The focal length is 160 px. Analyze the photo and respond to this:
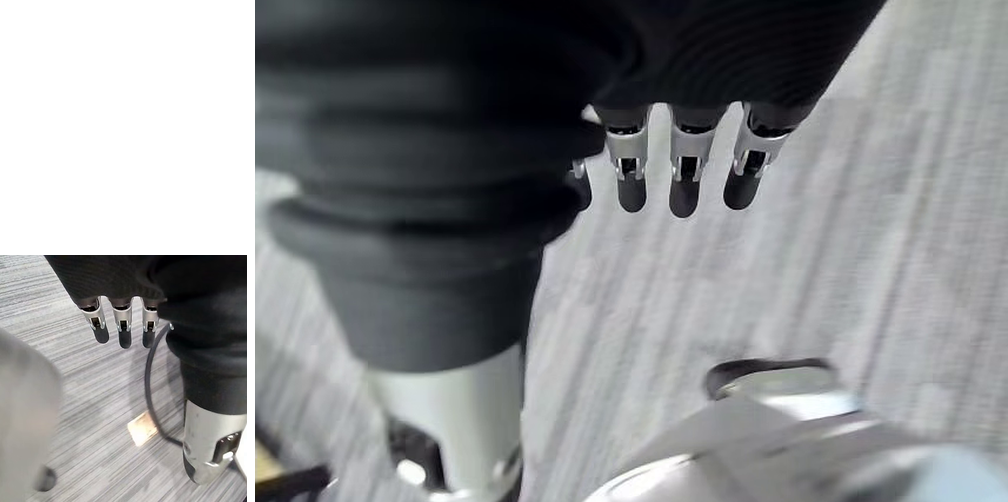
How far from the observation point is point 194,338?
0.195 ft

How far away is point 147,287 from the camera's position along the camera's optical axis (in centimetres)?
8.1

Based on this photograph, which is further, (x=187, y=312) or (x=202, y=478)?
(x=202, y=478)

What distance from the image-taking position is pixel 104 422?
58.5 centimetres

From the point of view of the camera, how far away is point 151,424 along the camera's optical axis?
0.631 meters

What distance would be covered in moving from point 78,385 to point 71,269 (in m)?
0.522

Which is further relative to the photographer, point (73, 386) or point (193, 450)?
point (73, 386)

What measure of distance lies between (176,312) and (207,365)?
0.079 ft

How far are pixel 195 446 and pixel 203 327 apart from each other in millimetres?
71

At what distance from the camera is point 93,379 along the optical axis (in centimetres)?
59.4

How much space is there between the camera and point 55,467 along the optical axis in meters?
0.526

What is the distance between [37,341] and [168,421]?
1.910 ft

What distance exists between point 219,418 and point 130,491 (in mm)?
653

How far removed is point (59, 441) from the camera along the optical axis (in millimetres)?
539

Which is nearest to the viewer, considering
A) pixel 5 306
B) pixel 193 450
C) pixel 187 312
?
pixel 187 312

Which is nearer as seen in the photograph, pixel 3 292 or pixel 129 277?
pixel 129 277

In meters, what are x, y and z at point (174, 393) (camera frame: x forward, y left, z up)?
(0.673, -0.230, -0.068)

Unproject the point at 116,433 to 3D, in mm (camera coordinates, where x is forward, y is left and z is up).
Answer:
(590, 28, -211)

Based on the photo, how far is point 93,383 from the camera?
59.3 cm

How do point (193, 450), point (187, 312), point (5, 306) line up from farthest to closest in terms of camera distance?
point (5, 306) → point (193, 450) → point (187, 312)

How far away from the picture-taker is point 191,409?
7.9cm

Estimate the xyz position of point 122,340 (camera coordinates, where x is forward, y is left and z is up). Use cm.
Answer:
(19.7, 0.1, 4.8)

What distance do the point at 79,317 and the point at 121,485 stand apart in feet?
2.122
